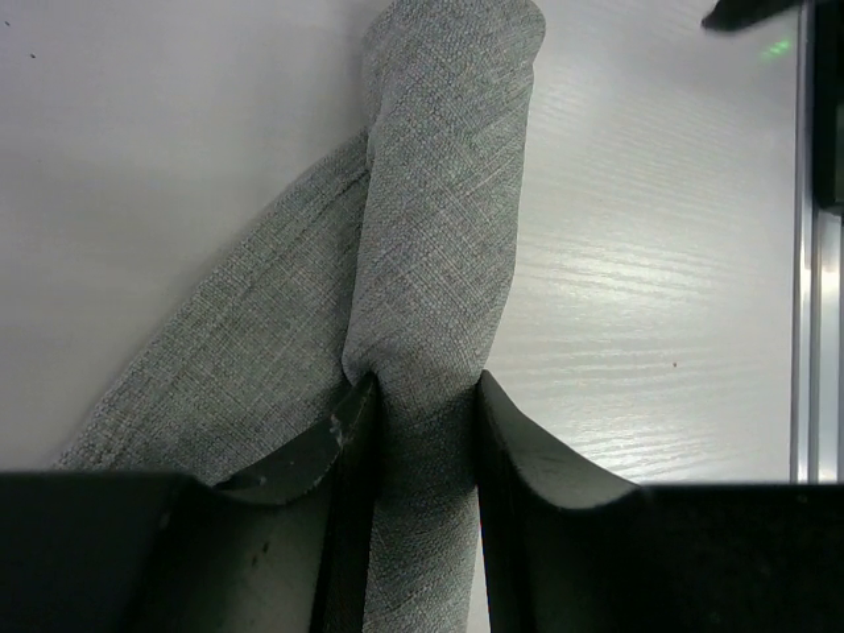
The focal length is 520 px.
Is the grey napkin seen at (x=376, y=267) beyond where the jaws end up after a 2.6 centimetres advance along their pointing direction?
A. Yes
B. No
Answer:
B
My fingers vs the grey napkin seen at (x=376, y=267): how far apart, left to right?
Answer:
1.2 centimetres to the left
